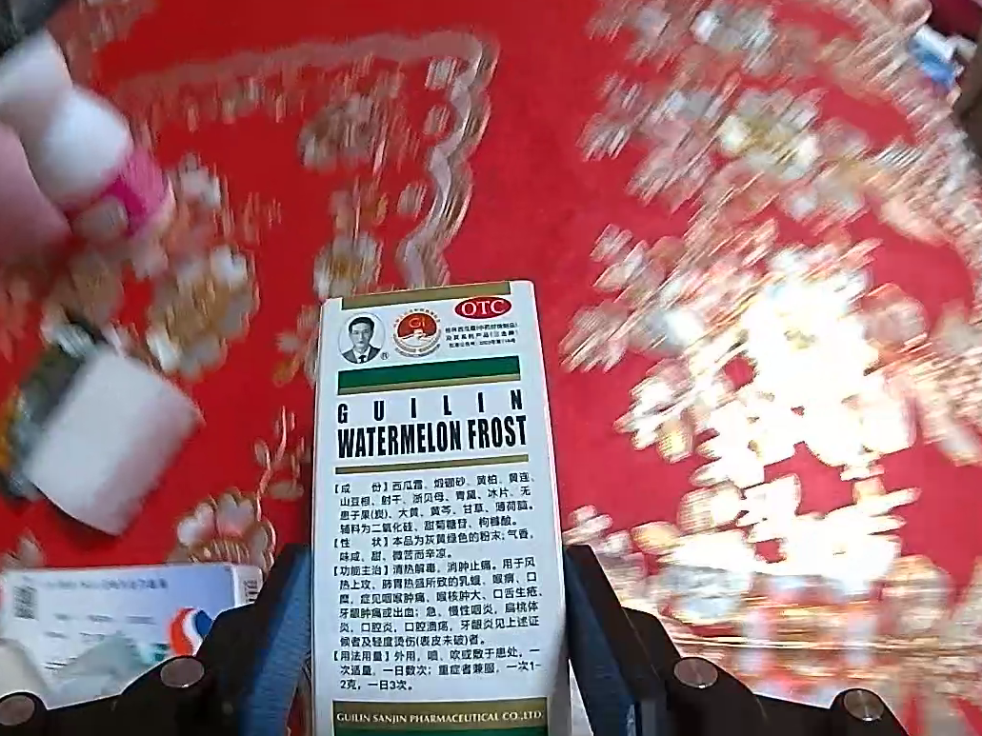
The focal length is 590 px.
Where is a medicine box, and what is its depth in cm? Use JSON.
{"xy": [443, 517], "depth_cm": 11.2}
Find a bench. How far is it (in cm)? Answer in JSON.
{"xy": [755, 193], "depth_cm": 20.1}
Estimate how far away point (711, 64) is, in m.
0.238
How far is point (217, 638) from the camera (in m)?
0.088
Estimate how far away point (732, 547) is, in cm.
15.4
